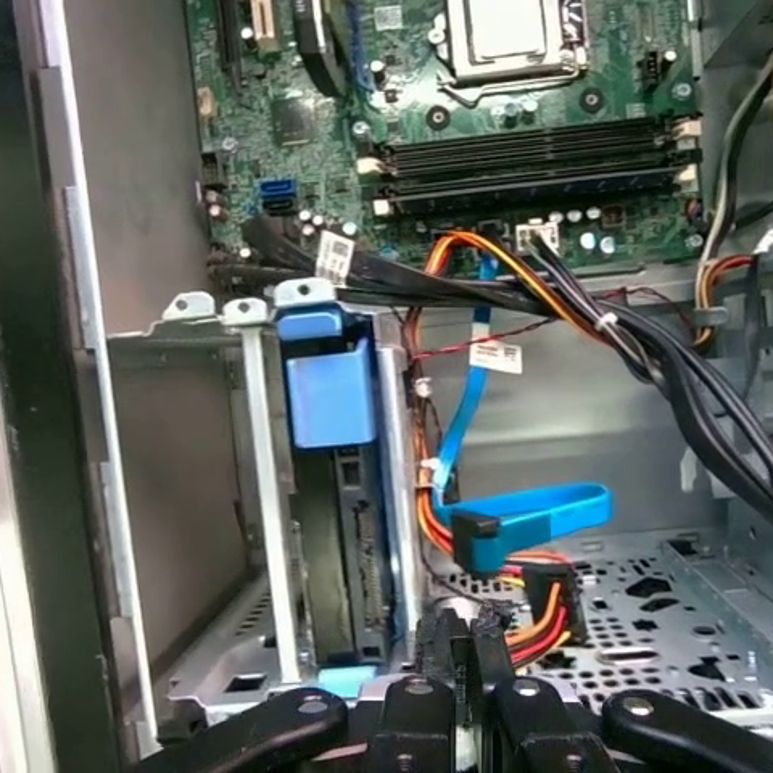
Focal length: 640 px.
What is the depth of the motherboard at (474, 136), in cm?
30.8
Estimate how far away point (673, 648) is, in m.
0.231
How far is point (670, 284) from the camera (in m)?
0.319
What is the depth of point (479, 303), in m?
0.269
